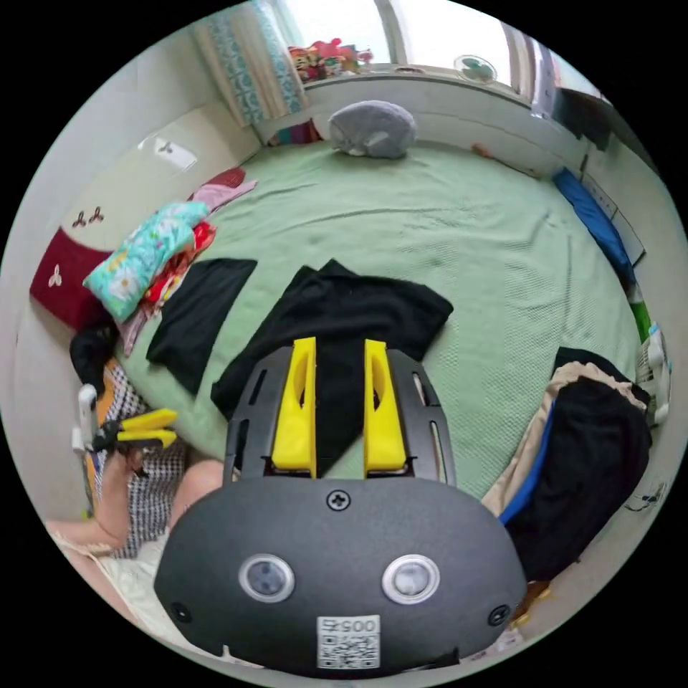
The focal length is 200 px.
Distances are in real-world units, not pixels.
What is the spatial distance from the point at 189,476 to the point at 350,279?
1.682ft

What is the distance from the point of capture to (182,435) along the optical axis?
37.5 centimetres

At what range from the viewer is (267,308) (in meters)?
0.411

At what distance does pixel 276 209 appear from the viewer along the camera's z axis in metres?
0.578

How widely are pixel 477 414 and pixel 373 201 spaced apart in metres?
0.611

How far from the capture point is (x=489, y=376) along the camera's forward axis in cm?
27.7

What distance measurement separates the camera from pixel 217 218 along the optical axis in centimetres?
67.3

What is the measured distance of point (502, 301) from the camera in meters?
0.318

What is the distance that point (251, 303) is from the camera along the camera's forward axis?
0.425 meters

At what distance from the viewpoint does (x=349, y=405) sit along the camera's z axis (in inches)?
12.06

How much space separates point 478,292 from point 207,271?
68.7 centimetres

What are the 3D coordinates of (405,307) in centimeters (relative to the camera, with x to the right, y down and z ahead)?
(10.8, -7.1, 34.5)

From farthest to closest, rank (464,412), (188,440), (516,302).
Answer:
(188,440), (516,302), (464,412)

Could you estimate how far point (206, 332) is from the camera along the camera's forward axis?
0.404 meters

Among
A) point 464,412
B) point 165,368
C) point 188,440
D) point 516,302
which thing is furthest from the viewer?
point 165,368

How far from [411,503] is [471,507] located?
0.063ft

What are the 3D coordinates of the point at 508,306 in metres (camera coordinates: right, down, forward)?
(0.320, -0.079, 0.311)

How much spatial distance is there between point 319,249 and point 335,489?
494 millimetres

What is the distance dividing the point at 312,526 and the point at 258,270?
0.528m

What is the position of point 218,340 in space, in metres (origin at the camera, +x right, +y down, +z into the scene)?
(-0.291, -0.016, 0.407)

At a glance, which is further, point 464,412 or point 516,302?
point 516,302

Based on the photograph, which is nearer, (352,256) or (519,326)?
(519,326)
